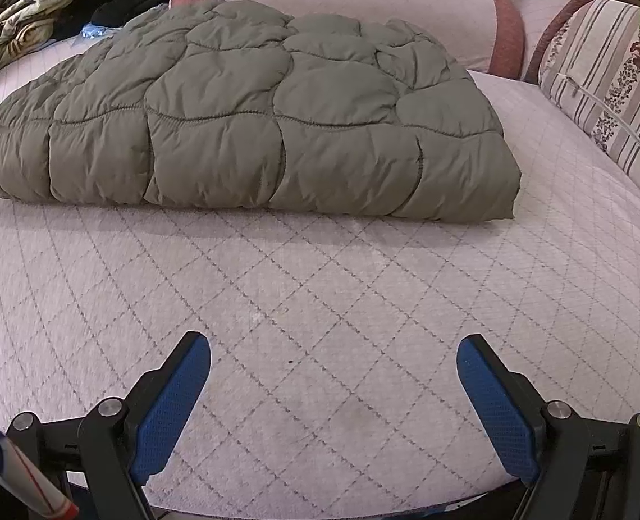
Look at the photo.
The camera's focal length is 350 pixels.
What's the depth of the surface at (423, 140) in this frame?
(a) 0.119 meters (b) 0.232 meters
b
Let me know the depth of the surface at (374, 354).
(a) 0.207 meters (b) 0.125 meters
a
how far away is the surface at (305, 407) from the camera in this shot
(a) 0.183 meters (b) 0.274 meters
a
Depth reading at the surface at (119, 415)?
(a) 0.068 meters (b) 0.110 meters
a
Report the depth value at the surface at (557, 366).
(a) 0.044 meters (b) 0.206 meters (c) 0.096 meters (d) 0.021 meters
b
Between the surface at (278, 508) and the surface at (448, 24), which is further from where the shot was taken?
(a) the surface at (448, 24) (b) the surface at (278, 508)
a
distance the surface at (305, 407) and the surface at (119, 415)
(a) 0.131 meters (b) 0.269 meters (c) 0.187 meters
a
